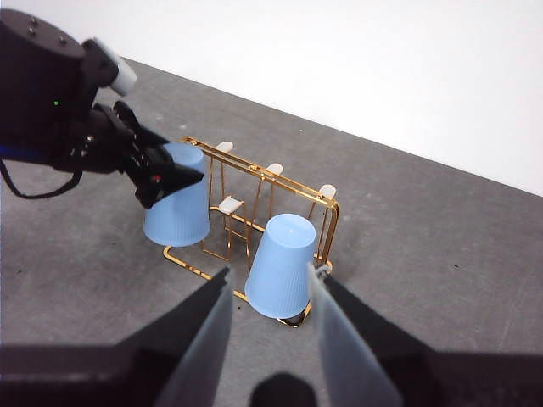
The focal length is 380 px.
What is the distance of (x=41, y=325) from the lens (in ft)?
1.49

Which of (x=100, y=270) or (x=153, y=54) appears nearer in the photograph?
(x=100, y=270)

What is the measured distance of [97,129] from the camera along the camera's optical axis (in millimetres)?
336

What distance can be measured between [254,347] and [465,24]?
2.001ft

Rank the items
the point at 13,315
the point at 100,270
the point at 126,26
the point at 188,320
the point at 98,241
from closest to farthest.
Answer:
the point at 188,320 → the point at 13,315 → the point at 100,270 → the point at 98,241 → the point at 126,26

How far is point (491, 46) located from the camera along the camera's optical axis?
643mm

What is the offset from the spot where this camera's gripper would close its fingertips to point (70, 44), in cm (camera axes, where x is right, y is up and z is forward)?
(-16.0, 14.8, 16.2)

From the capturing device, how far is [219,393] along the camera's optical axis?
0.42 metres

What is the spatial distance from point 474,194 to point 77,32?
1.05m

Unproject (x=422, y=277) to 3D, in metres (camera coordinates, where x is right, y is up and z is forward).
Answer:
(0.214, -0.112, 0.569)

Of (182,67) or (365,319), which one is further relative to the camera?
(182,67)

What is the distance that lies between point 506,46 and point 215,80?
24.07 inches

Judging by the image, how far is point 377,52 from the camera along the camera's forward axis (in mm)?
731

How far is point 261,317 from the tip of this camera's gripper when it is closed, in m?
0.38

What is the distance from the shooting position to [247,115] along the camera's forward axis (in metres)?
0.86

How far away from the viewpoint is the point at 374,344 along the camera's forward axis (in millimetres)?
83

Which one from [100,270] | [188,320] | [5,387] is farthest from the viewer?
[100,270]

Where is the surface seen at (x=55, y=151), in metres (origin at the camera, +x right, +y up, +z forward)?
(-0.185, 0.042, 0.319)

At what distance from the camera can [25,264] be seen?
0.52 meters

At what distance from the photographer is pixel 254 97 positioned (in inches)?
35.93

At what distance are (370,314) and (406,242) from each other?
55.4 cm

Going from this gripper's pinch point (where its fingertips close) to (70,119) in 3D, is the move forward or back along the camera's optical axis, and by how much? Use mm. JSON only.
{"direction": "forward", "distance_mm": 179}

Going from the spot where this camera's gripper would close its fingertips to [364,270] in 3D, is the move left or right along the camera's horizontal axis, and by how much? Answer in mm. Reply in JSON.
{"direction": "right", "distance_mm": 128}

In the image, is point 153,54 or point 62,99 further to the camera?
point 153,54

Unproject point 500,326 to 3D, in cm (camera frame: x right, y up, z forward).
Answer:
(30.0, -16.8, 52.0)

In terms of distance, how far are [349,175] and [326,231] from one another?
6.34 inches

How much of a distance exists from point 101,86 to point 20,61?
0.202ft
